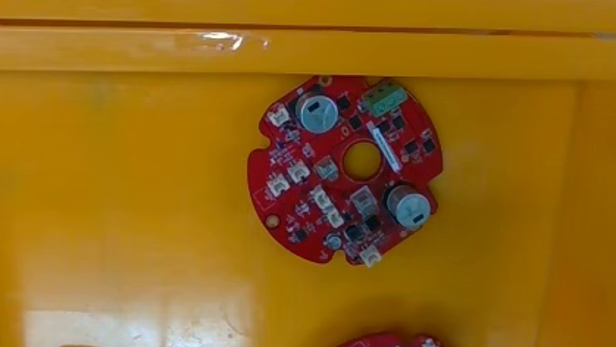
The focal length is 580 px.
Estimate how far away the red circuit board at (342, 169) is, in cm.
27.4
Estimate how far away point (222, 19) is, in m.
0.192
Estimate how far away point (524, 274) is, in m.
0.296
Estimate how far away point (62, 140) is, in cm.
26.8
